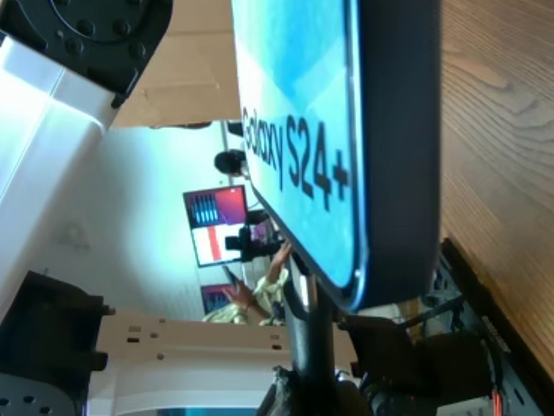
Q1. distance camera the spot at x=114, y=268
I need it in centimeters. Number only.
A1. 402.6

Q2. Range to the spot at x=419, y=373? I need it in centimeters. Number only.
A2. 39.1

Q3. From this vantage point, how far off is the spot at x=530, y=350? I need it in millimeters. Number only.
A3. 396

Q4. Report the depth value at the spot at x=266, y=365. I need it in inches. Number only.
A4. 14.2

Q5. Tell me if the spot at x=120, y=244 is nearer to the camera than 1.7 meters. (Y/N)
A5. N

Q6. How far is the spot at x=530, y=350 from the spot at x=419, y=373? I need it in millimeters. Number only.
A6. 102

